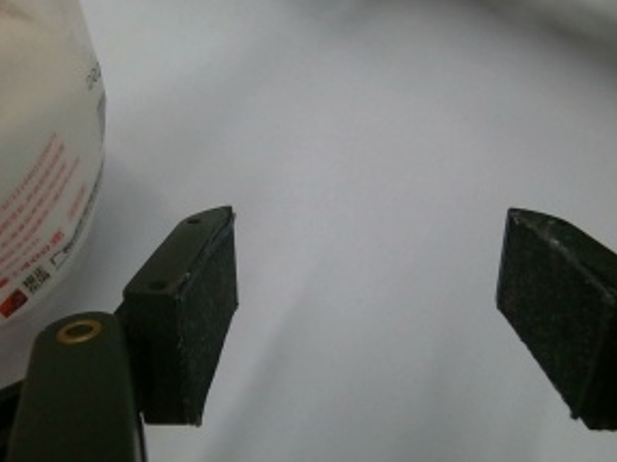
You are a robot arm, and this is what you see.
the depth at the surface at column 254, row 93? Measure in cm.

24.1cm

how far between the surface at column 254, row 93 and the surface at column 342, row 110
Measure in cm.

4.7cm

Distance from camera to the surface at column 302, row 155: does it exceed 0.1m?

Yes

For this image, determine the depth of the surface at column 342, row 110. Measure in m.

0.250m

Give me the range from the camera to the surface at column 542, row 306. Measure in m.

0.087m

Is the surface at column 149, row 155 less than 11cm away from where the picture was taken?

No

